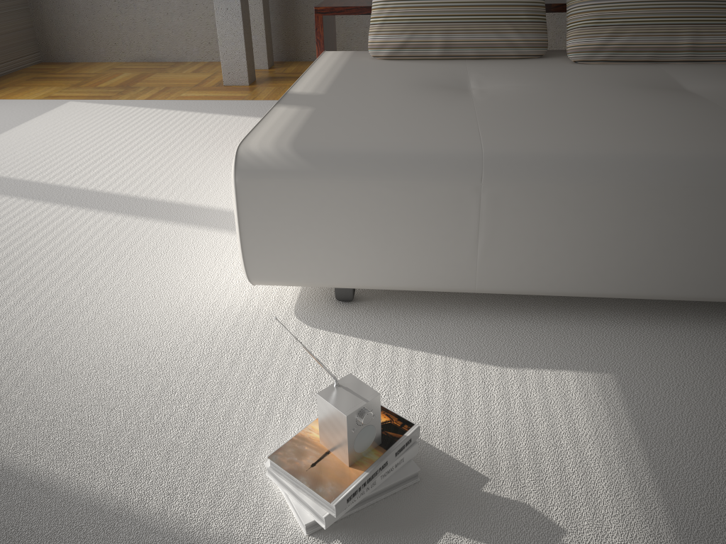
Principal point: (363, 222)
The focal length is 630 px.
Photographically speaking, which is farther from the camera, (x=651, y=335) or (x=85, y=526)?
(x=651, y=335)

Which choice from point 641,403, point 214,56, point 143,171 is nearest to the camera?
point 641,403

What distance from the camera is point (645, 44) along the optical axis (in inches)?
100

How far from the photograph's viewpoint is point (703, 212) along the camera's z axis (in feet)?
5.28

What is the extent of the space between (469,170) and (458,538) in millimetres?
872

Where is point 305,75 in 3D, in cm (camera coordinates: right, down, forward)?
(-23, -60, 255)

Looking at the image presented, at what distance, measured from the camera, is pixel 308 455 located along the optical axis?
4.14 feet

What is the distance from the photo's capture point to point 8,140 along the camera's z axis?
3606 mm

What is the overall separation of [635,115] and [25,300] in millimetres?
2000

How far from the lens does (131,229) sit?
2473 mm

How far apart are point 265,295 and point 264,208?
1.23 feet

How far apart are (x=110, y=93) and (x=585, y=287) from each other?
3.95 meters

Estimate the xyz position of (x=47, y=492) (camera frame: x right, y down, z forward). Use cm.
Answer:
(-66, 57, 131)

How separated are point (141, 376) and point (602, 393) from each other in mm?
1181

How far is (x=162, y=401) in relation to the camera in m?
1.56

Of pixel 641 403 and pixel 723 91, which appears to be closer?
pixel 641 403

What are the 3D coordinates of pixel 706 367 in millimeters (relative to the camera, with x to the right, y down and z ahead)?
(891, 379, 1626)

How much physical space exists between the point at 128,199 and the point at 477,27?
1.69m

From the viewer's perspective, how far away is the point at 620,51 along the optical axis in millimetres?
2564

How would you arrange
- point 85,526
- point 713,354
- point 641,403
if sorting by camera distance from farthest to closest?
1. point 713,354
2. point 641,403
3. point 85,526

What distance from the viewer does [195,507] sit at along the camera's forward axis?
127 cm

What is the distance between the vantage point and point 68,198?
2784mm
